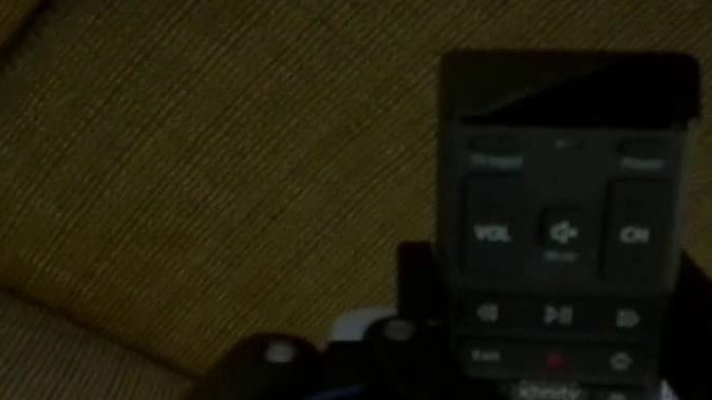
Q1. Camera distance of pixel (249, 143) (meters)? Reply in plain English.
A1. 0.369 m or so.

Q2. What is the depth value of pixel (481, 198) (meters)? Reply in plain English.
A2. 0.135 m or so.

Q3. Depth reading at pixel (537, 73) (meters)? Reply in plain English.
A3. It's 0.134 m away.

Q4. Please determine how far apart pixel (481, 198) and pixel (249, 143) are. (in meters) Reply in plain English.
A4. Around 0.246 m, point to point.

